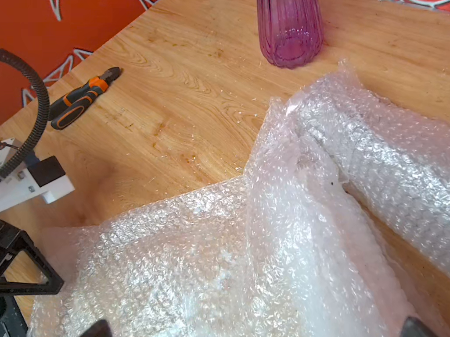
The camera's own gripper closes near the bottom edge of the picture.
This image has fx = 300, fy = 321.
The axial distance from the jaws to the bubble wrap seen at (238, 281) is 179 mm.
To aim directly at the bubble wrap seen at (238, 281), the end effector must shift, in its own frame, down.
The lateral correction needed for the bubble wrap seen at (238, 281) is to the left.
